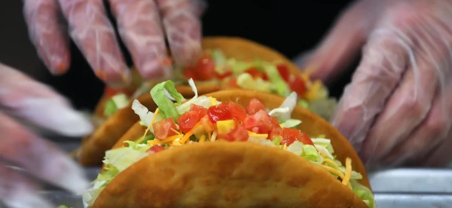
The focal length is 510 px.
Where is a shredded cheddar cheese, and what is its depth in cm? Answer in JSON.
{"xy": [149, 126], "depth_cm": 29.5}
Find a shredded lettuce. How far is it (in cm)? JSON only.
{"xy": [164, 101], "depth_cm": 29.5}
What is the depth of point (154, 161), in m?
0.266
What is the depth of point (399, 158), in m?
0.386
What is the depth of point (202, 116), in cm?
28.4
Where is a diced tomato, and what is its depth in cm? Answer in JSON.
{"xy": [294, 137], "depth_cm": 29.4}
